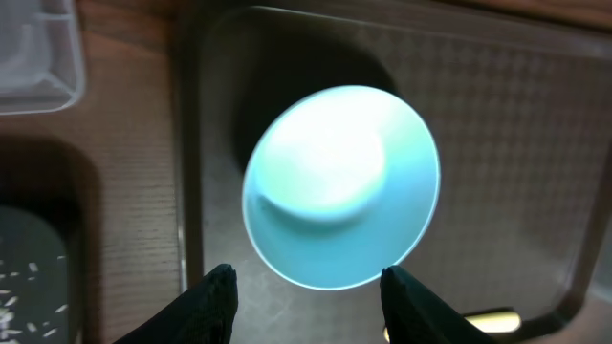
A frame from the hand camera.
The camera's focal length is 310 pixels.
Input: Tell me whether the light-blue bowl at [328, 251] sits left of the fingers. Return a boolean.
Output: False
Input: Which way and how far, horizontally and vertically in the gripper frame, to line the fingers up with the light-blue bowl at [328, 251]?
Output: 14 millimeters right, 68 millimeters down.
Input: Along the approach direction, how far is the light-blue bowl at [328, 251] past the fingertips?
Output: 94 millimeters.
